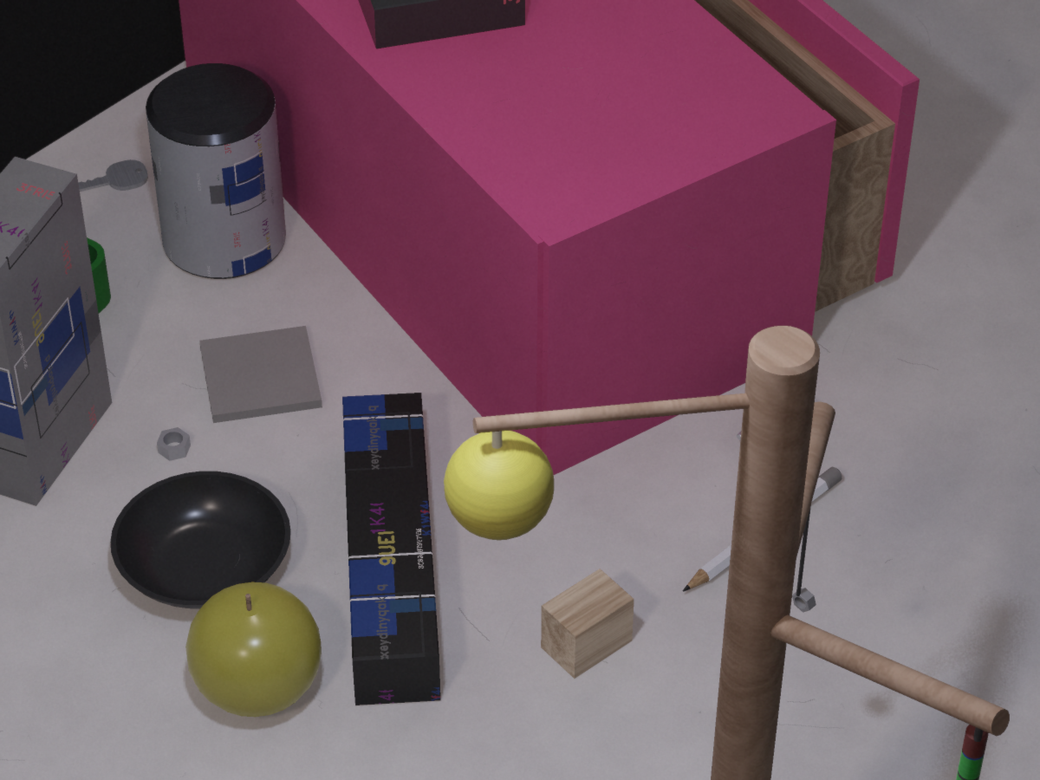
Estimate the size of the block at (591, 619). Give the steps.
Real span ≈ 5.3 cm
Endpoints: (545, 650), (629, 595)
Span in the image = sqrt((629 - 545)^2 + (650 - 595)^2) = 100 px
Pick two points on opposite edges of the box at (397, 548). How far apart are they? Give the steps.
Real span ≈ 4.3 cm
Endpoints: (349, 551), (431, 546)
Span in the image = sqrt((431 - 349)^2 + (551 - 546)^2) = 82 px
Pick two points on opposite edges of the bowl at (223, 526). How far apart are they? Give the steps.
Real span ≈ 9.3 cm
Endpoints: (118, 569), (281, 503)
Span in the image = sqrt((281 - 118)^2 + (569 - 503)^2) = 176 px
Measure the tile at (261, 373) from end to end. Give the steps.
Real span ≈ 6.1 cm
Endpoints: (207, 381), (314, 366)
Span in the image = sqrt((314 - 207)^2 + (381 - 366)^2) = 108 px
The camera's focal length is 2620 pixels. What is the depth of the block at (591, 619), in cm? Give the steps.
Depth = focal length * real span / span in the image = 2620 * 5.3 / 100 = 138.9 cm
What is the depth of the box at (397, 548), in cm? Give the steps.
Depth = focal length * real span / span in the image = 2620 * 4.3 / 82 = 137.4 cm
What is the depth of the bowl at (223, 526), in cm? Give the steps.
Depth = focal length * real span / span in the image = 2620 * 9.3 / 176 = 138.4 cm
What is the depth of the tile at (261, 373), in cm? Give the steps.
Depth = focal length * real span / span in the image = 2620 * 6.1 / 108 = 148.0 cm
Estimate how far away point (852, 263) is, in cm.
151.2
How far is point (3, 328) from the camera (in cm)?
133.0
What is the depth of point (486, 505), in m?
0.925
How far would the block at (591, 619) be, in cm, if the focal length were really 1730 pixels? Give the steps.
Depth = focal length * real span / span in the image = 1730 * 5.3 / 100 = 91.7 cm
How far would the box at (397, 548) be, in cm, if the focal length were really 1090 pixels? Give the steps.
Depth = focal length * real span / span in the image = 1090 * 4.3 / 82 = 57.2 cm
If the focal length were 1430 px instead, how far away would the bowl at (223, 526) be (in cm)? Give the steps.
Depth = focal length * real span / span in the image = 1430 * 9.3 / 176 = 75.6 cm
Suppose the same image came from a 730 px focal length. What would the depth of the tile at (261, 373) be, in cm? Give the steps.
Depth = focal length * real span / span in the image = 730 * 6.1 / 108 = 41.2 cm
